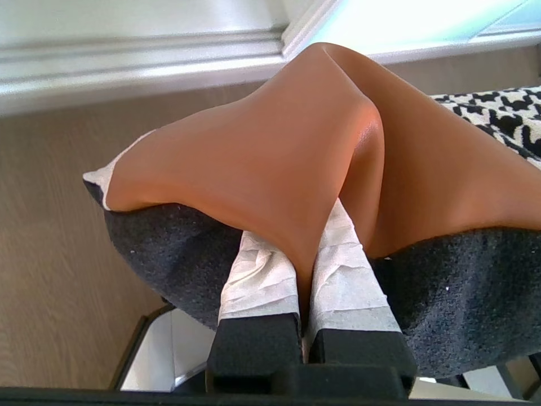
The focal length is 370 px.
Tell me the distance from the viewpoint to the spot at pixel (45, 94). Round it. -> 70 cm.
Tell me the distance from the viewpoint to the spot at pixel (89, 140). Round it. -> 78 cm.
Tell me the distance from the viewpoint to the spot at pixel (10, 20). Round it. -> 69 cm.
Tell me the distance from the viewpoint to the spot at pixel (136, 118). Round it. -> 85 cm.
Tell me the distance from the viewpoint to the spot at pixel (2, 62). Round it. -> 67 cm.
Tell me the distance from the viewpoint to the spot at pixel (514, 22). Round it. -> 136 cm.
